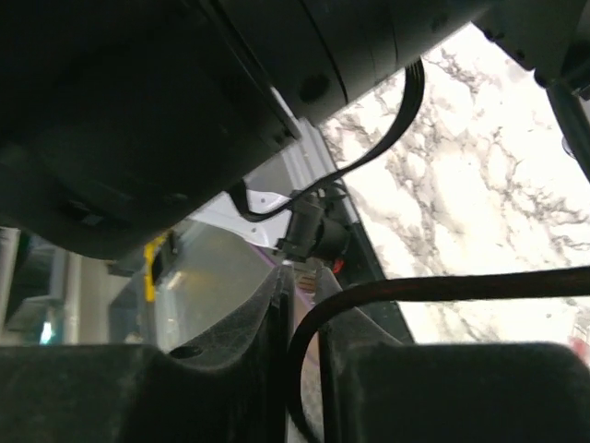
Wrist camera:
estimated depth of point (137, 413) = 3.2 cm.
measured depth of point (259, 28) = 6.1 cm.
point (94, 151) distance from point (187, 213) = 2.2 cm.
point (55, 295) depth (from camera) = 196.5 cm.
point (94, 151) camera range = 6.7 cm.
